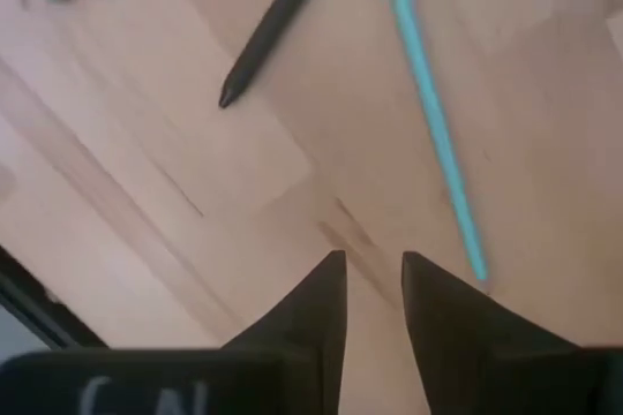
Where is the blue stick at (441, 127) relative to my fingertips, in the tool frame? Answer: Right: 0.034 metres / up: 0.028 metres / forward: 0.080 metres
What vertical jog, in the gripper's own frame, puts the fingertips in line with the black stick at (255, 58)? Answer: Up: 0.058 metres
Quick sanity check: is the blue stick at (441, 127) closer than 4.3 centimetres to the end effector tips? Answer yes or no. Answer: No
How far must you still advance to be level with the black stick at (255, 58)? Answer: 0.083 metres
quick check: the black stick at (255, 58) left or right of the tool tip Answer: Left
